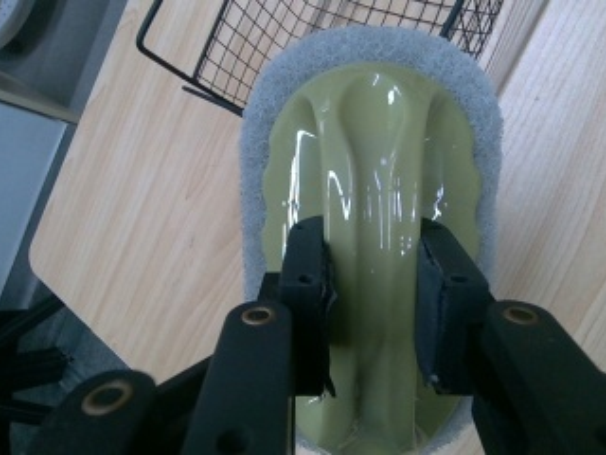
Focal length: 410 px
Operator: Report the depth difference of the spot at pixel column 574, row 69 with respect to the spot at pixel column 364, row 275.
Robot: roughly 144 millimetres
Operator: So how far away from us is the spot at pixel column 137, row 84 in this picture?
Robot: roughly 414 millimetres
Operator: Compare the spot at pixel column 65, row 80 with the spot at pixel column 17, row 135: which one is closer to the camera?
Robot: the spot at pixel column 17, row 135
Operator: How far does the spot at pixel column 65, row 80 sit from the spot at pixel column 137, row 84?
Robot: roughly 1363 millimetres
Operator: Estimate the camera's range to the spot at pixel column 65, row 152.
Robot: roughly 1403 millimetres
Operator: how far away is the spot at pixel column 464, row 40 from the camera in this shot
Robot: roughly 259 millimetres
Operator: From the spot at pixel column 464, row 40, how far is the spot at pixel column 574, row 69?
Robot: roughly 67 millimetres
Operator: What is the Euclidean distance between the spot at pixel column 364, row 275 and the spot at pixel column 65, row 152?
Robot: roughly 1563 millimetres
